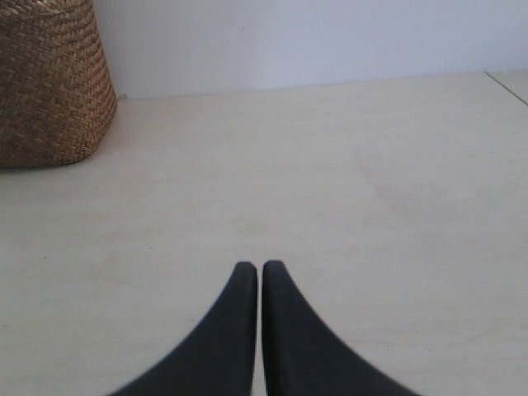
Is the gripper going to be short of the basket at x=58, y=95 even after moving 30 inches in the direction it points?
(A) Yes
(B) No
(B) No
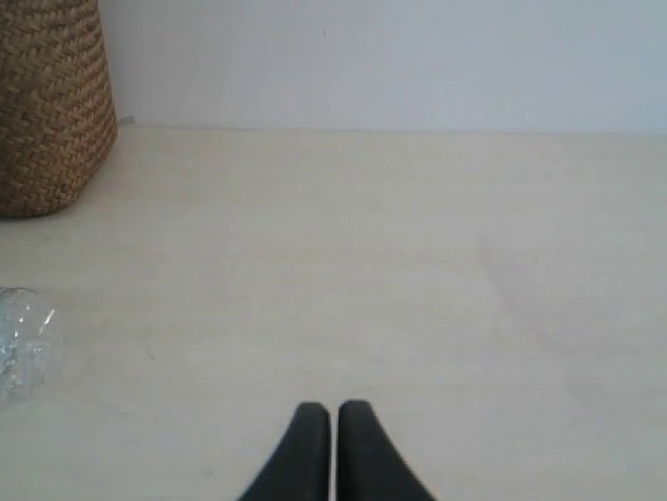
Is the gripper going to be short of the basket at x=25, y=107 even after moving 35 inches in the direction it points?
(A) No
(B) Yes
(A) No
